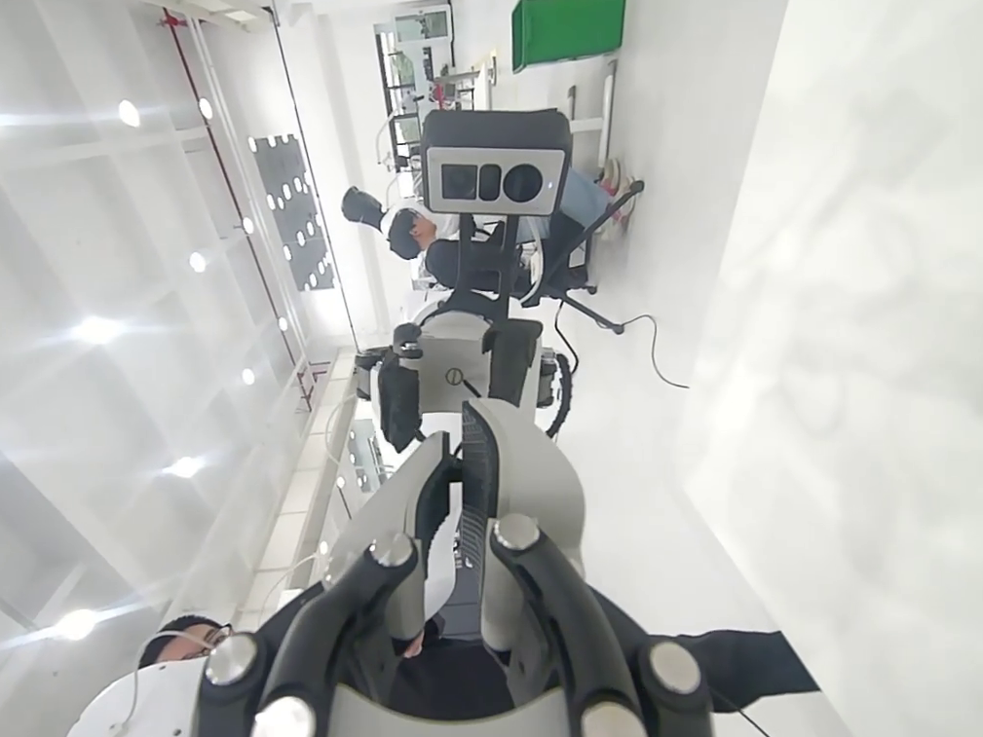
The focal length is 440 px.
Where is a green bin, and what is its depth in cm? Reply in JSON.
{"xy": [566, 29], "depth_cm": 191.4}
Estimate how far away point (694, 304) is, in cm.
162.5
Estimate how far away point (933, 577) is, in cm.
22.0
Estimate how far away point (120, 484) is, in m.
4.011
